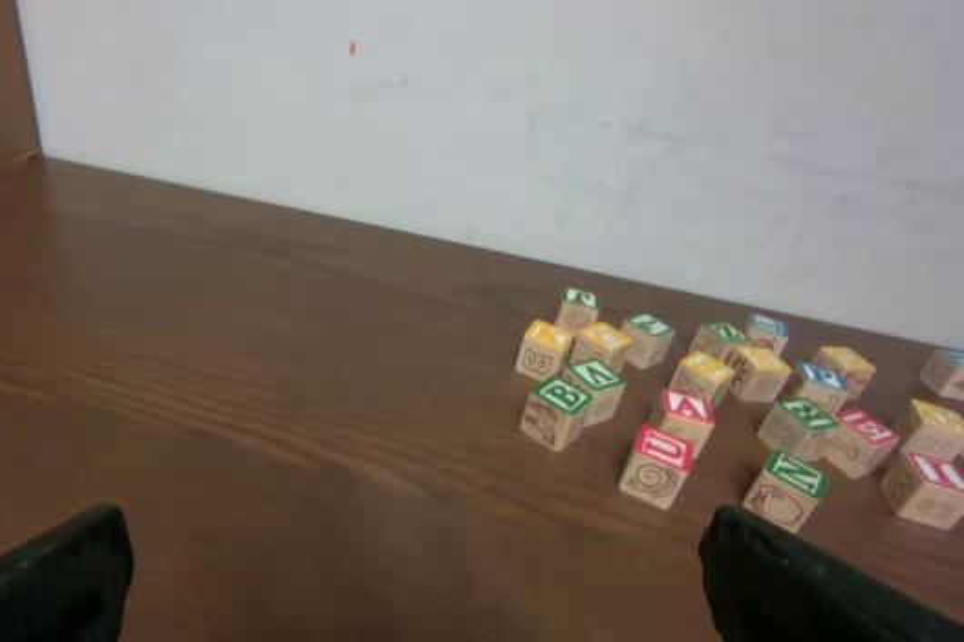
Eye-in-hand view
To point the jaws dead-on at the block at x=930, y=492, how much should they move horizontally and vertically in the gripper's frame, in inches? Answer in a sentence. The gripper should go 12.0 in right and 6.6 in down.
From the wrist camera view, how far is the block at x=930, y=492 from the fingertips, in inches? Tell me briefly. Estimated at 15.8 in.
